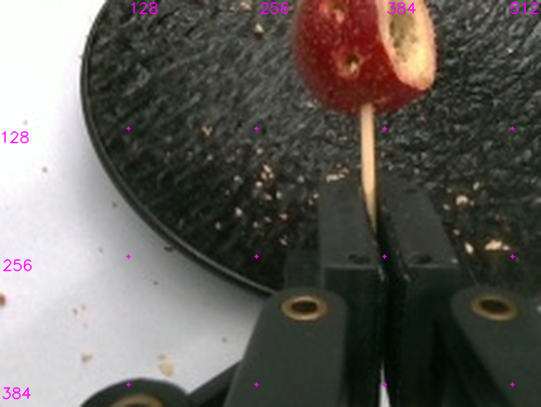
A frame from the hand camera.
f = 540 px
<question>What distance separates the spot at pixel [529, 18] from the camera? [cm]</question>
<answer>23.0</answer>
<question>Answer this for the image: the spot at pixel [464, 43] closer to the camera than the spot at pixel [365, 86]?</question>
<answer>No</answer>
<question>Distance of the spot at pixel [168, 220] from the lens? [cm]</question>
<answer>15.6</answer>
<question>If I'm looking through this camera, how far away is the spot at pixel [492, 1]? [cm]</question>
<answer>23.8</answer>
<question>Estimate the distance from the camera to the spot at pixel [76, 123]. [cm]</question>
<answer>20.4</answer>
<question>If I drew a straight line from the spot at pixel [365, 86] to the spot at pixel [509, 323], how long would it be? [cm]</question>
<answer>4.6</answer>
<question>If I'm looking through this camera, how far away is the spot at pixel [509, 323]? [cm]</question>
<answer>6.6</answer>
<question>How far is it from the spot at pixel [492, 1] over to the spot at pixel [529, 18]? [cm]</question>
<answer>1.9</answer>
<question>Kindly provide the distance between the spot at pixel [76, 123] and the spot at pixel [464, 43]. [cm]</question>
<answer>16.3</answer>
